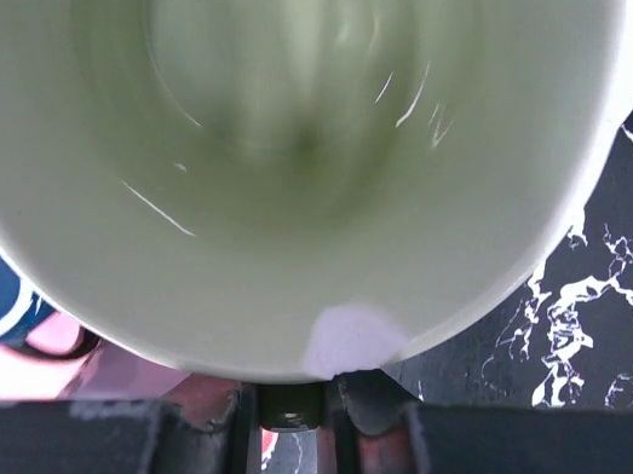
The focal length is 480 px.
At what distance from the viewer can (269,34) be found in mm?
139

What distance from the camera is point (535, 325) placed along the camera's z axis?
266 millimetres

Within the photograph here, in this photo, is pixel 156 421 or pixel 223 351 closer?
pixel 156 421

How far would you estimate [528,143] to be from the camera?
9.0cm

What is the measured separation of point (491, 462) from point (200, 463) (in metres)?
0.03

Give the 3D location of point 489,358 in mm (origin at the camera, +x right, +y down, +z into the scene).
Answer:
(99, 70, 273)

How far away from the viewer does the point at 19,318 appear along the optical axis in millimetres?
176

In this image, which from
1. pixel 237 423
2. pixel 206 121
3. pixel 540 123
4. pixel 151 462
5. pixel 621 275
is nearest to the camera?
pixel 151 462

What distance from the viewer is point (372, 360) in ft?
0.29

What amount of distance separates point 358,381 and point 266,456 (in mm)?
243

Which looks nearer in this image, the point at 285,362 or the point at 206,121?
the point at 285,362

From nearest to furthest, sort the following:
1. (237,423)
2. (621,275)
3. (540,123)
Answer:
(237,423) < (540,123) < (621,275)

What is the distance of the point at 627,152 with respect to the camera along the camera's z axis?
23.8 cm

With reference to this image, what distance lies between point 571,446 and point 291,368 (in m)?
0.06

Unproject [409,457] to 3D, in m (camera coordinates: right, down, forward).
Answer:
(0.007, 0.015, 0.033)

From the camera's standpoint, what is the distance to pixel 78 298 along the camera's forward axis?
73 mm

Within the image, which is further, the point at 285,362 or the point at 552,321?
the point at 552,321

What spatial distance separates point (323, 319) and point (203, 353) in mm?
26

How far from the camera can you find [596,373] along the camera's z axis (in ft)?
0.90

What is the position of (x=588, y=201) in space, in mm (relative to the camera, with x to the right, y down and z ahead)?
(138, -18, 246)

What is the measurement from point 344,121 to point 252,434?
99mm

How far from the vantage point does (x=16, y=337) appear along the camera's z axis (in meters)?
0.18

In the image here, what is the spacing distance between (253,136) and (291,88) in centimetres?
1.8
